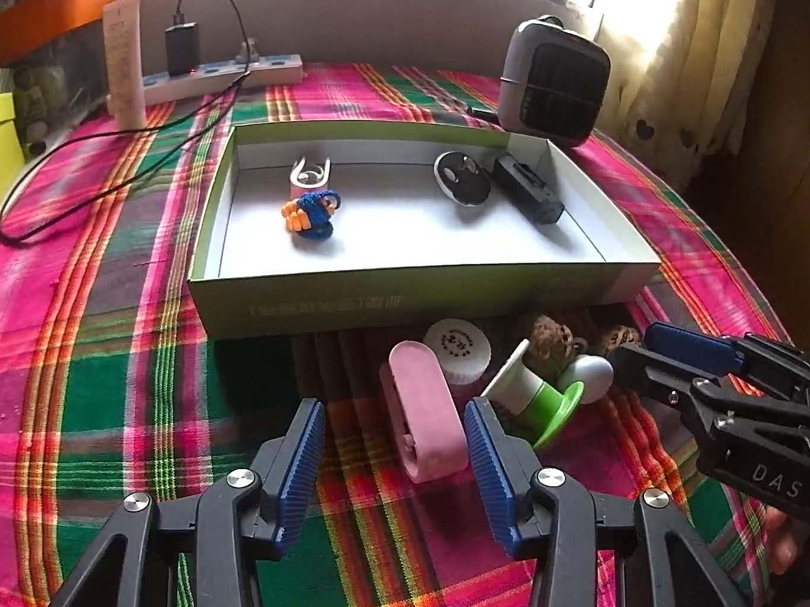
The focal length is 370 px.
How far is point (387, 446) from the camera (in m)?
0.13
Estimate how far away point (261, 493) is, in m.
0.07
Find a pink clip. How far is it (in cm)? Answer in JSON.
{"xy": [426, 412], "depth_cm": 11.3}
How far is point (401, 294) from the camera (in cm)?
14.1
